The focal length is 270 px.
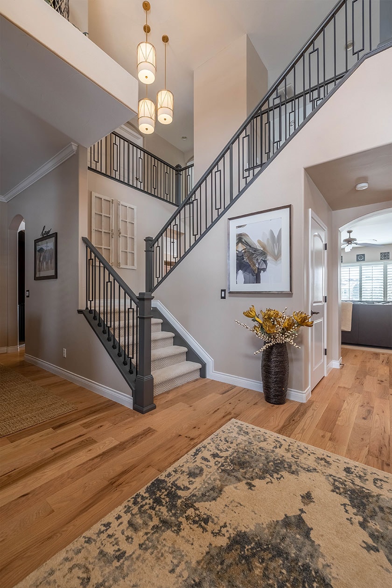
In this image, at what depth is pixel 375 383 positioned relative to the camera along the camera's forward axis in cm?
352

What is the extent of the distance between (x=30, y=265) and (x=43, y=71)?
3.12 metres

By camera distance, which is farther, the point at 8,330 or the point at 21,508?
the point at 8,330

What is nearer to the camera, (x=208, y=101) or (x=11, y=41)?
(x=11, y=41)

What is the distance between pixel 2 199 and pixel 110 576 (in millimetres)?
6200

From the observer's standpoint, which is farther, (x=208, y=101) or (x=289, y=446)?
(x=208, y=101)

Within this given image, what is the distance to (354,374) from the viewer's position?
3914mm

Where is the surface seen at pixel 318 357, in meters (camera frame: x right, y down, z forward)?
(1.61, 0.83, 3.52)

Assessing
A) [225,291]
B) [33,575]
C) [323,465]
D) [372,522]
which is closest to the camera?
[33,575]

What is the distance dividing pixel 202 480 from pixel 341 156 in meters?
3.03

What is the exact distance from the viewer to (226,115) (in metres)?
4.92

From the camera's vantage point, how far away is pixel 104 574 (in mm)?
1111

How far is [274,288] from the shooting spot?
10.2 feet

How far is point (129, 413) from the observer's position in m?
2.65

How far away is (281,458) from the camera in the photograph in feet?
6.25

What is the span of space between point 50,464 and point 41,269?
3205mm

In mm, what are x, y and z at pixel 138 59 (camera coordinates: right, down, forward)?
(-734, -3016, 3436)

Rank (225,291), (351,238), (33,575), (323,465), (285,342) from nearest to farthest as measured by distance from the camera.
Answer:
(33,575) → (323,465) → (285,342) → (225,291) → (351,238)

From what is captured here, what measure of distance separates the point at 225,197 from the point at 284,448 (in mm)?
3792

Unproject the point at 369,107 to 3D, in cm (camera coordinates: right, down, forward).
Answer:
(161, -174, 249)

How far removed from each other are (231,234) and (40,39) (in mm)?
2466

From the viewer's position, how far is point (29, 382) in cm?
358

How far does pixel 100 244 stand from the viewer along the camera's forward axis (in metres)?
5.00
